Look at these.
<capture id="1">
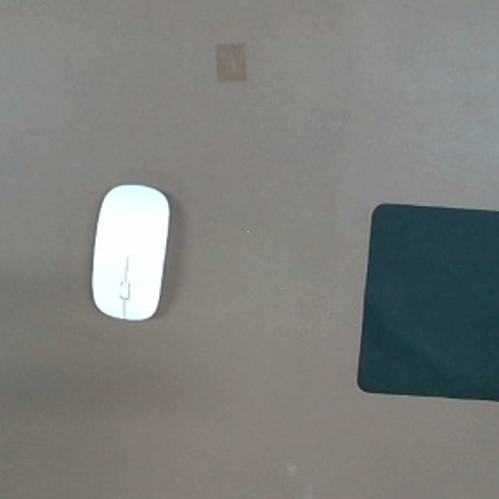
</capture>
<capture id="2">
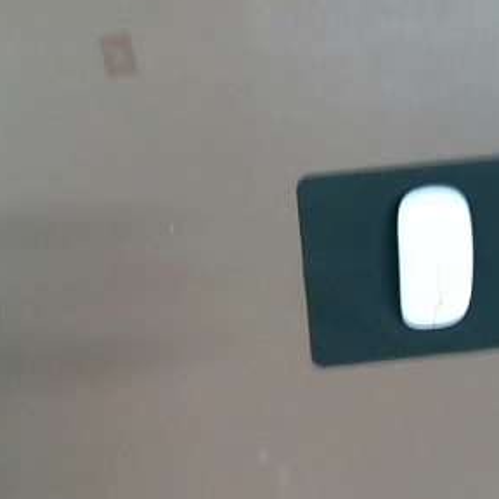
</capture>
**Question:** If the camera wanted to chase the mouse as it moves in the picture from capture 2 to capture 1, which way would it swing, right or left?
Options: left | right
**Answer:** left

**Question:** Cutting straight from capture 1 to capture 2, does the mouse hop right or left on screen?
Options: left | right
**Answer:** right

